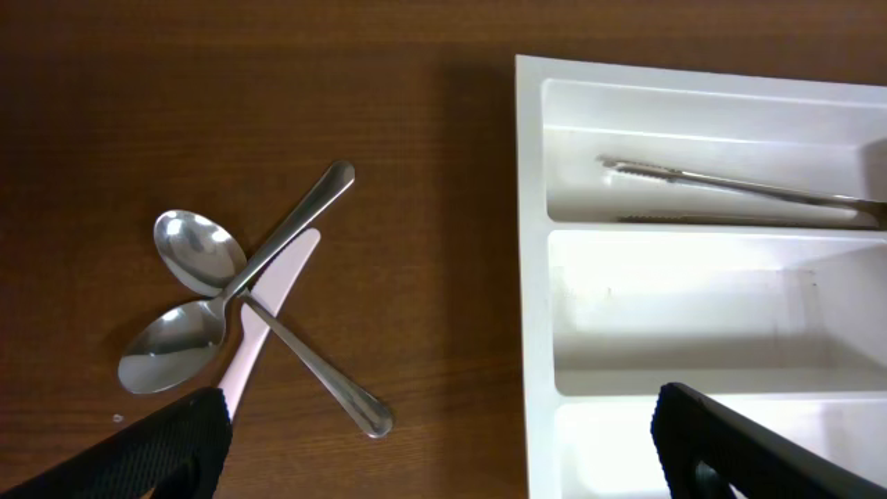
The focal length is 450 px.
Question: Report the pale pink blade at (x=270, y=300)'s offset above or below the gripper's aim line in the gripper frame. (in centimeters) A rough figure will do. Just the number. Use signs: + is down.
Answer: 8

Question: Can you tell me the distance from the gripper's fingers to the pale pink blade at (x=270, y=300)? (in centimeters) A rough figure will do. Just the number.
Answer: 22

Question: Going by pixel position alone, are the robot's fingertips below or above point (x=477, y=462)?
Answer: above

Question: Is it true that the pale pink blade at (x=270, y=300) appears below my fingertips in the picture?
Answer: no

